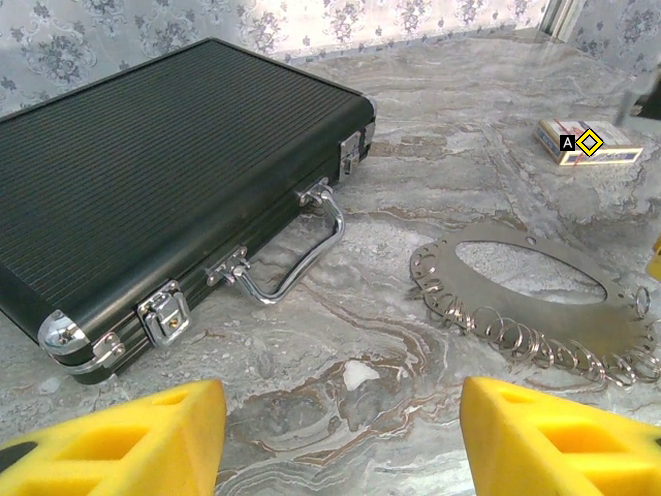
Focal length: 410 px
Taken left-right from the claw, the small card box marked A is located 25.4 centimeters to the right.
